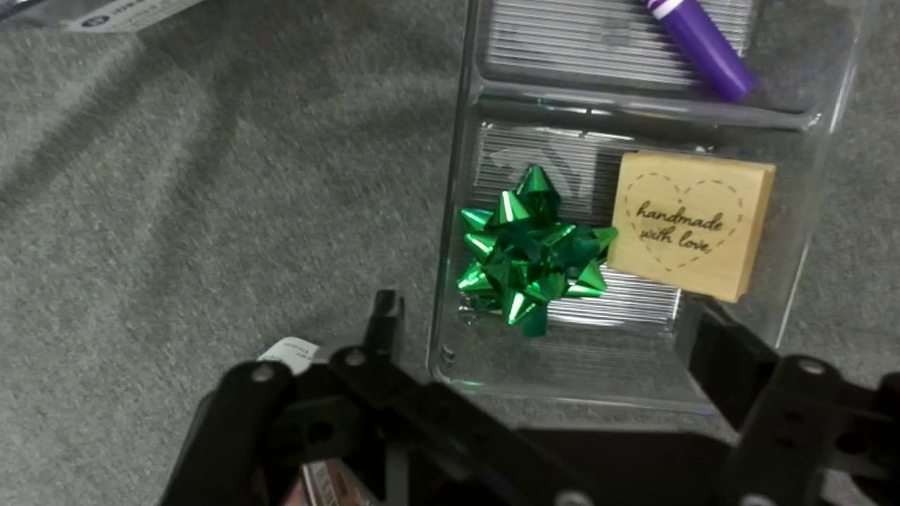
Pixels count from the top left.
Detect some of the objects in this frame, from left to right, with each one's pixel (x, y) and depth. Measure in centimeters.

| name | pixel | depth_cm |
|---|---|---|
| green gift bow | [525, 259] | 21.7 |
| clear plastic tray | [568, 88] | 22.6 |
| purple marker | [686, 22] | 20.8 |
| wooden stamp block | [691, 223] | 19.7 |

